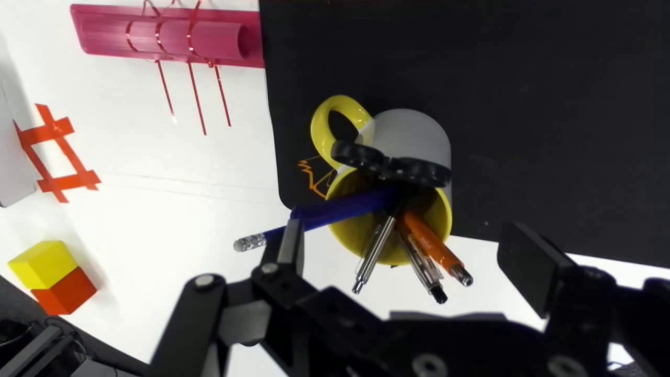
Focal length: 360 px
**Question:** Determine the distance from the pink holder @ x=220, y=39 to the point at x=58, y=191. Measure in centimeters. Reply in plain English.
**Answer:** Somewhere around 35.1 cm.

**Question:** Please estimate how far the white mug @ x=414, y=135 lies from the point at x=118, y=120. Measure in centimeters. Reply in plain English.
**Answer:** roughly 31.6 cm

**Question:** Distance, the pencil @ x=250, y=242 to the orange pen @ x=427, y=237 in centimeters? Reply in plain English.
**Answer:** Somewhere around 11.1 cm.

